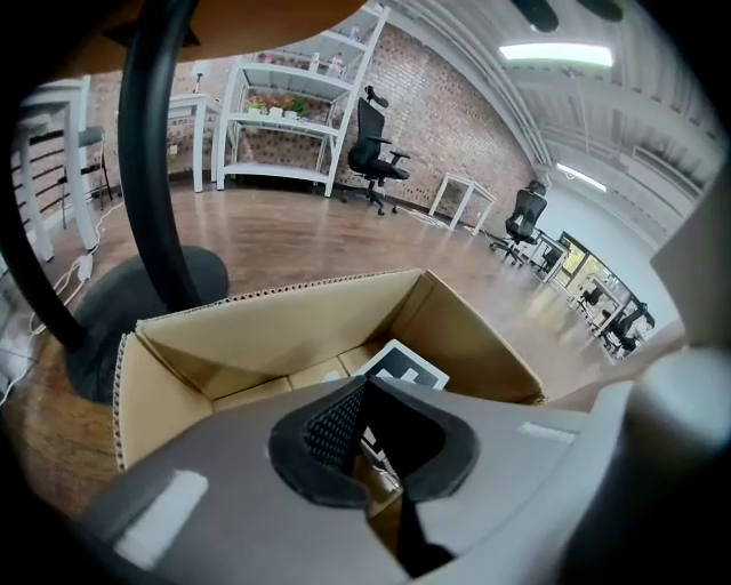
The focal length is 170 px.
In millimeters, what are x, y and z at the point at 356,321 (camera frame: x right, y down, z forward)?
(-12, 52, 294)

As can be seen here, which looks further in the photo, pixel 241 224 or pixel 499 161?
pixel 499 161

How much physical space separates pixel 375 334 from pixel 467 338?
19.4 cm

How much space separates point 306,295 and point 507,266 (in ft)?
8.265

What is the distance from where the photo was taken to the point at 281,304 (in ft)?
0.575

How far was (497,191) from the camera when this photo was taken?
117.28 inches

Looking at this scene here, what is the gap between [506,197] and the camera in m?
3.196

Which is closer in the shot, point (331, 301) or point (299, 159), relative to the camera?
point (331, 301)

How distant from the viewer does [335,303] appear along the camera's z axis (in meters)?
0.229

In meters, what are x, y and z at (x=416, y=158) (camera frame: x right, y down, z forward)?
(0.753, -1.916, 2.050)

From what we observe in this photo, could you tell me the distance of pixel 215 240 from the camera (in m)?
0.536

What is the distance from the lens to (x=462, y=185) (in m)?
2.434

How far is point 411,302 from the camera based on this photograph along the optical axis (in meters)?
0.340

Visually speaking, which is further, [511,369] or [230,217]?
[230,217]

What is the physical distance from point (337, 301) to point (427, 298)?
0.176 meters

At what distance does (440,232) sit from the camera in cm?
177.9

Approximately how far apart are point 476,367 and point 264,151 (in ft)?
7.807
